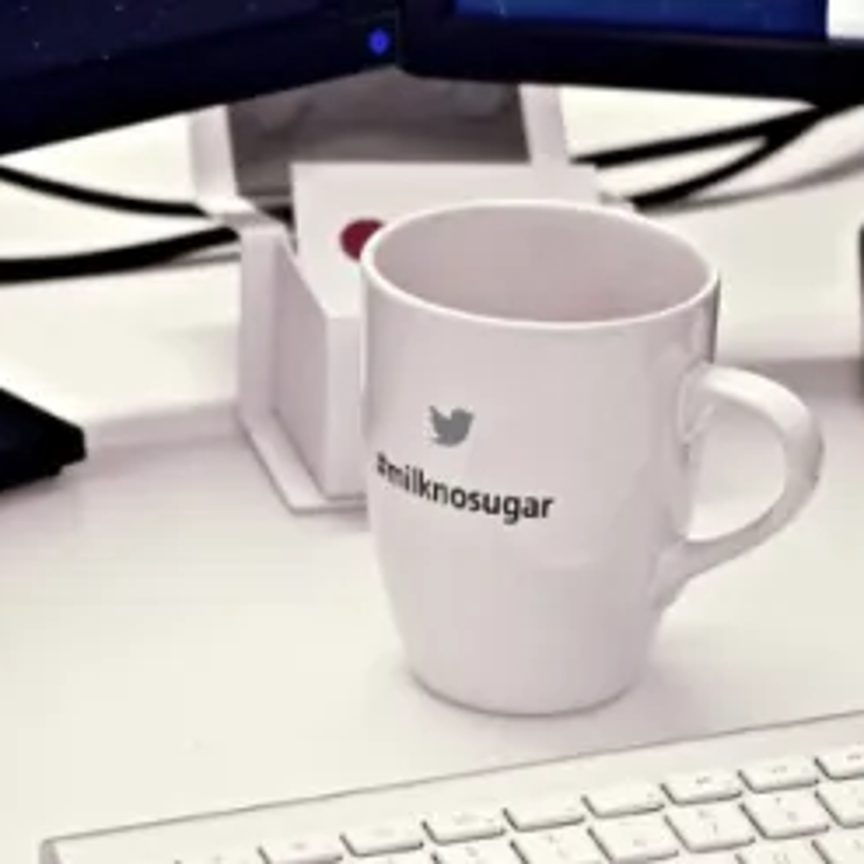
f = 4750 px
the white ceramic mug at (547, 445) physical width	104 millimetres
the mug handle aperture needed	29 millimetres
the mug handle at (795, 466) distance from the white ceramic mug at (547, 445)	55 millimetres
